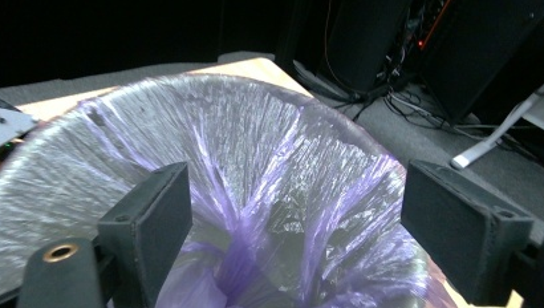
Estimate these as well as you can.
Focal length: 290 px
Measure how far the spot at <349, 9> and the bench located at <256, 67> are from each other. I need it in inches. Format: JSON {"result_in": 43.4}
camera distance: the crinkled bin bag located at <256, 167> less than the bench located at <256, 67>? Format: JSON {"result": true}
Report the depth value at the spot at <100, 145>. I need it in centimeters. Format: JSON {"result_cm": 17.2}
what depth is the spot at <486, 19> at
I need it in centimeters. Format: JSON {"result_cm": 139.4}
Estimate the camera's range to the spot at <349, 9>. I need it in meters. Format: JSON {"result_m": 1.457}
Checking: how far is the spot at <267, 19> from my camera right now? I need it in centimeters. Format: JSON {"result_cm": 158.1}
